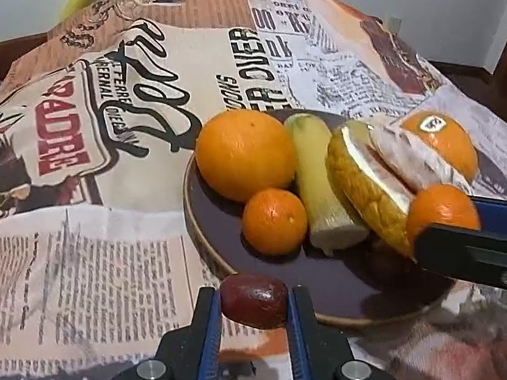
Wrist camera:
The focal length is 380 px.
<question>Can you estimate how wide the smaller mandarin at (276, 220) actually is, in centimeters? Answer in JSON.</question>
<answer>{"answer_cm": 3.6}</answer>
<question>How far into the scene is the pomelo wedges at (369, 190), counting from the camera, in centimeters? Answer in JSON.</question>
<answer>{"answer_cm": 18.8}</answer>
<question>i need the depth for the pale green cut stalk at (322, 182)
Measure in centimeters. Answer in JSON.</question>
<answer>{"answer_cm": 22.3}</answer>
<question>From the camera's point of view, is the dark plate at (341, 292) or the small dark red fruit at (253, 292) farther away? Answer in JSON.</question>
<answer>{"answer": "dark plate"}</answer>
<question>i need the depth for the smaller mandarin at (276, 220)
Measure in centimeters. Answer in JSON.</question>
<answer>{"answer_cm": 20.0}</answer>
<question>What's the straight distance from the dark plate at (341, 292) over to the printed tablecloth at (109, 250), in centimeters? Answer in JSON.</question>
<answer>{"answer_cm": 13.2}</answer>
